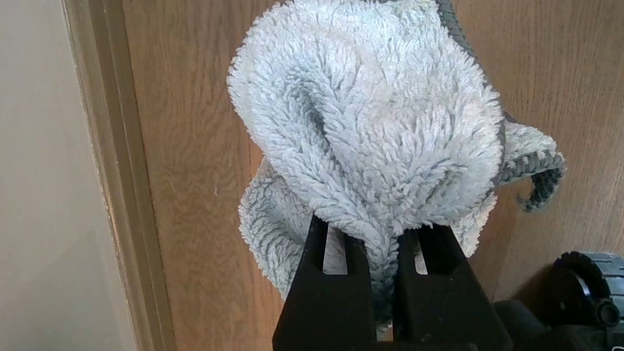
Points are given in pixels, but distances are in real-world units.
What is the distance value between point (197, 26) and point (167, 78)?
73mm

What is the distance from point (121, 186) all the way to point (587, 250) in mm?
626

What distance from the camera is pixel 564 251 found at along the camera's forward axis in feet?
1.74

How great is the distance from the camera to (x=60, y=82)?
373 mm

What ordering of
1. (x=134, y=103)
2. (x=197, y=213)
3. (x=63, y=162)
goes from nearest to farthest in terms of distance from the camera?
(x=63, y=162) < (x=134, y=103) < (x=197, y=213)

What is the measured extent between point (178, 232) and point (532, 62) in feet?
1.67

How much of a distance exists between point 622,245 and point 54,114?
710 millimetres

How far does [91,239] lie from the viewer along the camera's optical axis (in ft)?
1.45

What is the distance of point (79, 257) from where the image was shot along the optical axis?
1.392ft

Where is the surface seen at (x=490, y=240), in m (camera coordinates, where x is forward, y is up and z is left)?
(0.531, -0.093, -0.253)

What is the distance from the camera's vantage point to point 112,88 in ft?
1.41

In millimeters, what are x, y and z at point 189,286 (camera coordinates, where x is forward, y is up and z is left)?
(598, -170, 187)

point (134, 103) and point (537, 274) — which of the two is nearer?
point (134, 103)

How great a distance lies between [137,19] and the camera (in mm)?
440

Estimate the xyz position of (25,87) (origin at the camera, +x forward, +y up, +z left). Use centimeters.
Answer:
(33.5, 7.4, 23.8)

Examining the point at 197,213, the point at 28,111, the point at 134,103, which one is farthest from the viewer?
the point at 197,213

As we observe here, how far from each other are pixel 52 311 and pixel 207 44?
1.046ft

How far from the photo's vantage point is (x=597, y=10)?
0.40 meters

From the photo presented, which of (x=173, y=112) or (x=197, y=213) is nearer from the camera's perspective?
(x=173, y=112)

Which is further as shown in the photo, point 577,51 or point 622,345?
point 577,51

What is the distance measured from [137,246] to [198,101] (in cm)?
20.3

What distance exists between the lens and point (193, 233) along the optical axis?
55.7cm

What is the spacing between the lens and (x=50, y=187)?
1.226 ft
